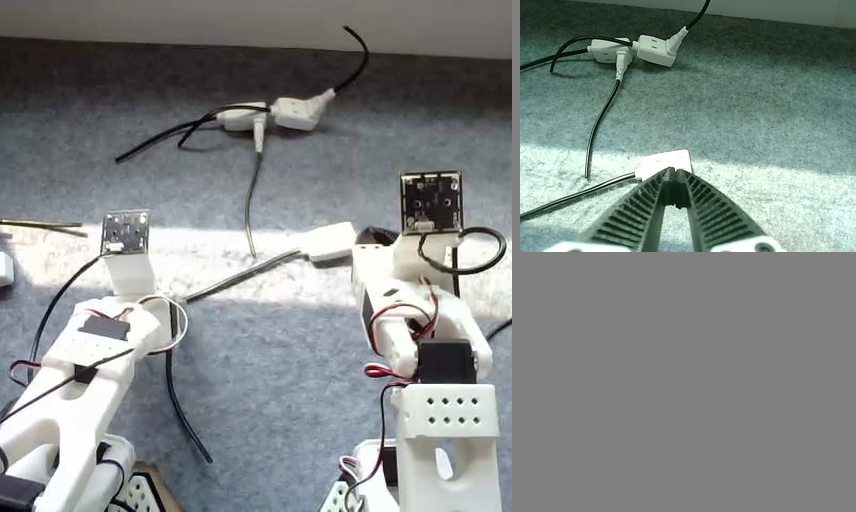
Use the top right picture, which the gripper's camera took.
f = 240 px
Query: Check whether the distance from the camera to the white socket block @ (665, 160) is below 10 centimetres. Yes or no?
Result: No
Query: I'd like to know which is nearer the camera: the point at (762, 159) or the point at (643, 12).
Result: The point at (762, 159)
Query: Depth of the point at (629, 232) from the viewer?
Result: 7.7 centimetres
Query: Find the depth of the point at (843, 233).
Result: 22.8 centimetres
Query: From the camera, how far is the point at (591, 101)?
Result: 29.8 centimetres
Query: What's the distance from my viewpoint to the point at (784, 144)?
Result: 27.6 centimetres
